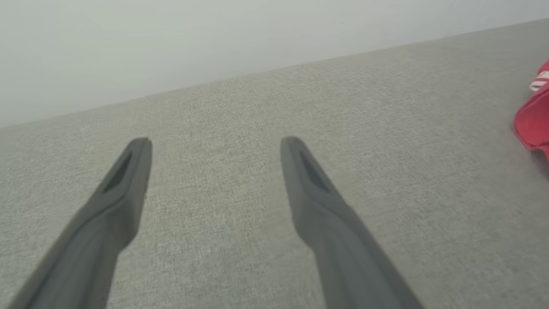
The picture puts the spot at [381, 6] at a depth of 59.5 centimeters.
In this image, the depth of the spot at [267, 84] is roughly 37.1 centimeters.
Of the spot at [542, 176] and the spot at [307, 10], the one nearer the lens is the spot at [542, 176].
